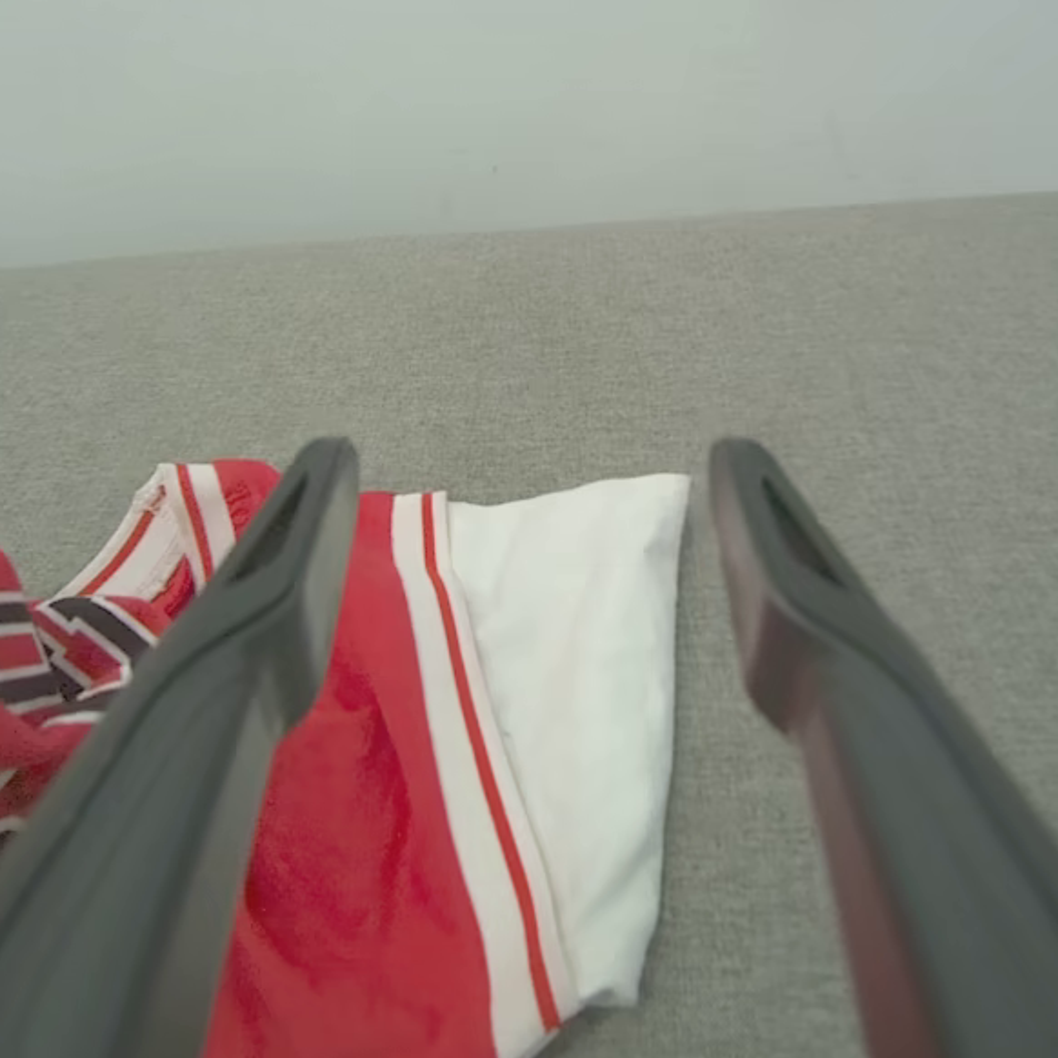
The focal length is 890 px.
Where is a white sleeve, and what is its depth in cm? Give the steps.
Position in the image: (564, 555)
Edges: (568, 491), (568, 962)
Size in the image = 962 - 491 = 471 px
Physical size ≈ 12.7 cm
Depth = focal length × physical size / size in the image = 890 × 12.7 / 471 = 24.0 cm
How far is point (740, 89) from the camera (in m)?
0.567
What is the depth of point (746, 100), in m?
0.571
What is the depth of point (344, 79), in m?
0.585
